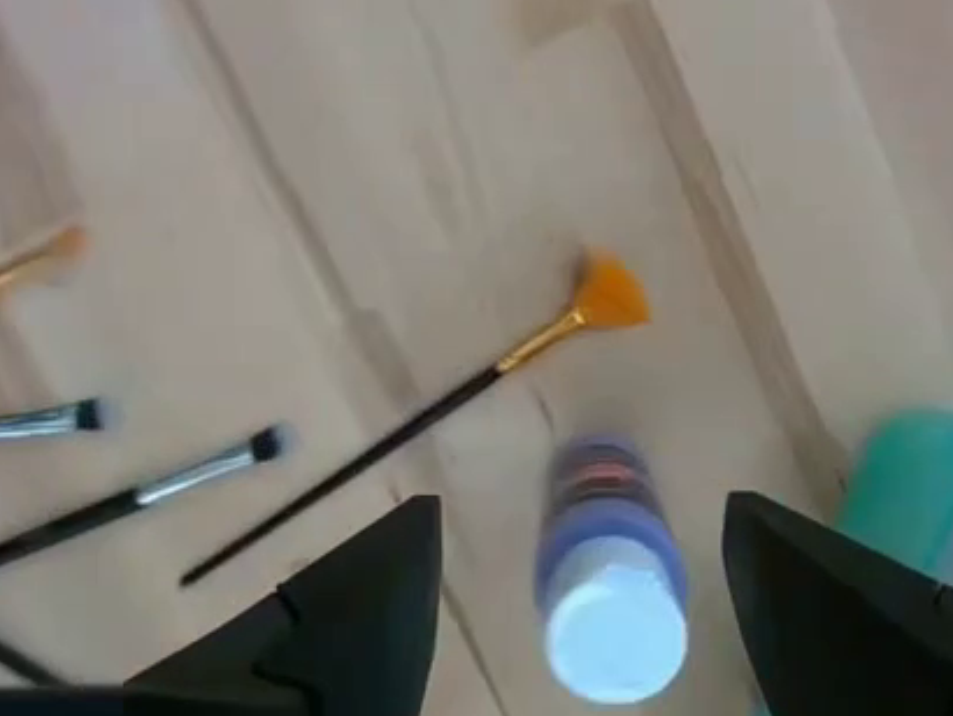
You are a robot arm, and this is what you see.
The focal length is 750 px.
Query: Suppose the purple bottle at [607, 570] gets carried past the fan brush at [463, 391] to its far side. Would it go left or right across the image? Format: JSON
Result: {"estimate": "left"}
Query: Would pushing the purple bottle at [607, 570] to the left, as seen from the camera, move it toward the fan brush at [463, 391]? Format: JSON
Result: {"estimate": "yes"}
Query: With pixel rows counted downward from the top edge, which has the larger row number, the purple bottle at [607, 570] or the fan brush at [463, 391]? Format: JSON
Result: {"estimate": "the purple bottle"}
